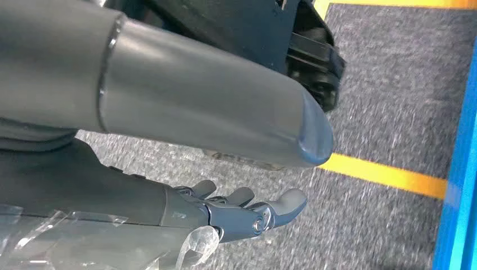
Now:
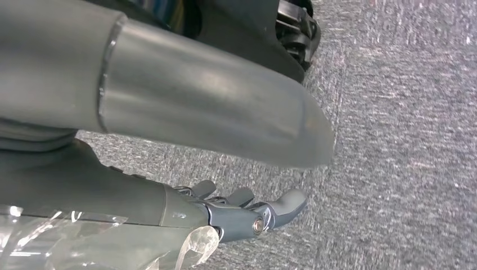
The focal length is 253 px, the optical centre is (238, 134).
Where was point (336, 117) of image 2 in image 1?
hidden
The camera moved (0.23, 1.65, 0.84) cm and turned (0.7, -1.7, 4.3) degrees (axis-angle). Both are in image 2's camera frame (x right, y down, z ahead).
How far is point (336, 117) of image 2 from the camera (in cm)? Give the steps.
Match in image 1: hidden, so can't triangulate
Depth by eye ≈ 31.0 cm
